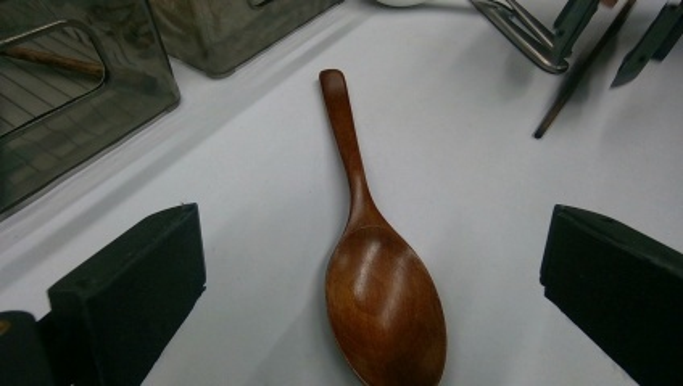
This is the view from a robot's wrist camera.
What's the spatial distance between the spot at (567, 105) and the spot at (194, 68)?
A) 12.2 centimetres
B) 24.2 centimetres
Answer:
B
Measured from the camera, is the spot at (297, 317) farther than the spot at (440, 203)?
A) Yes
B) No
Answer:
B
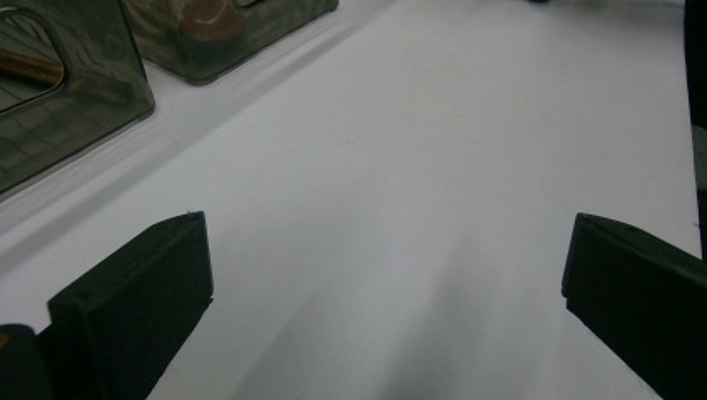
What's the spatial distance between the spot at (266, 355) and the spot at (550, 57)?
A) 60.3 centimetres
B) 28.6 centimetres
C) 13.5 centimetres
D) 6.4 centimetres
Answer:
B
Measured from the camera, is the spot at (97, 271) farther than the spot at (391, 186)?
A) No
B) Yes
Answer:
A
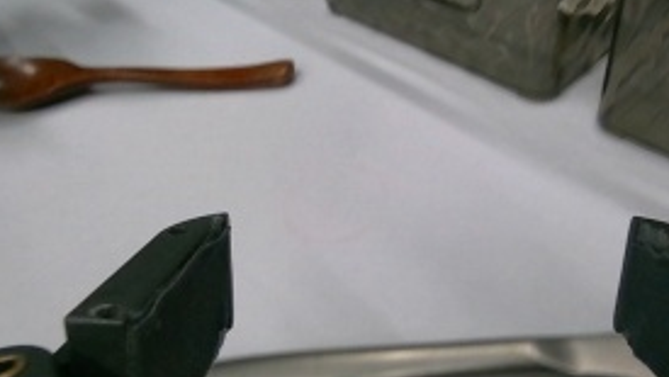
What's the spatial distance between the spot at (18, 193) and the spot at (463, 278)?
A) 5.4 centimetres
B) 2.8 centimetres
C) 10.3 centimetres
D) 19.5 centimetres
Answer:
D
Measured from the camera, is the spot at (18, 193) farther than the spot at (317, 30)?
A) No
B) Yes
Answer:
A
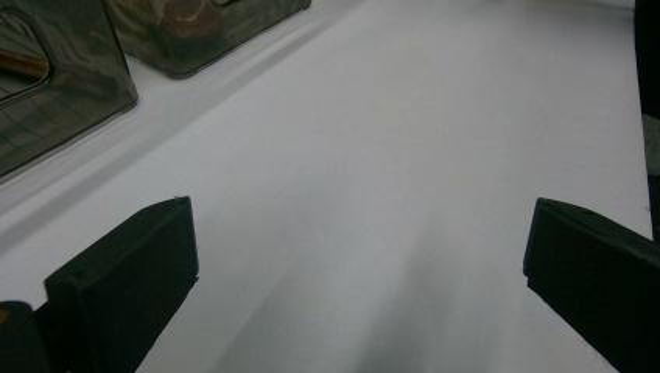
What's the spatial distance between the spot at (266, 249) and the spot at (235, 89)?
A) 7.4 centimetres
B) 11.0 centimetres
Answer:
B
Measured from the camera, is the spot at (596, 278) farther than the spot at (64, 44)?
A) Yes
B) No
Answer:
B
